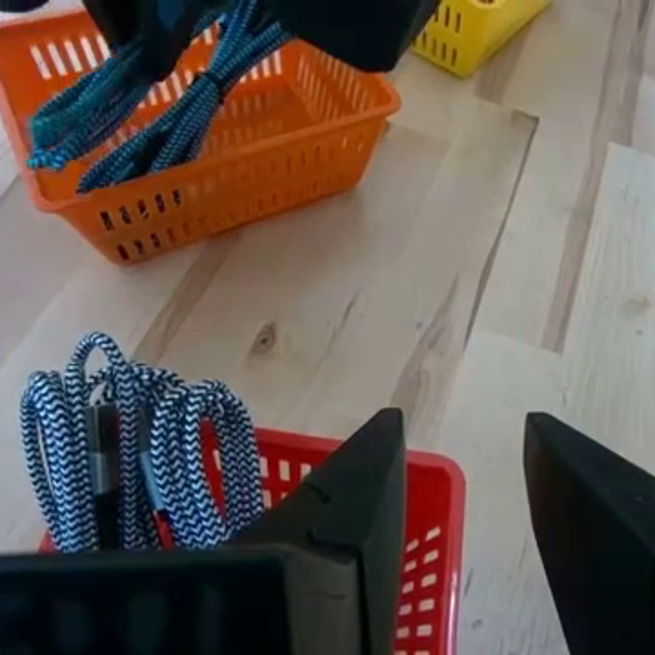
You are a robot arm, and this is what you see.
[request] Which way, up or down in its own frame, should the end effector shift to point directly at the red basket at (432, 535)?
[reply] down
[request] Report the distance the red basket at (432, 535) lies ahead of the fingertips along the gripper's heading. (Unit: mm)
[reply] ~51mm
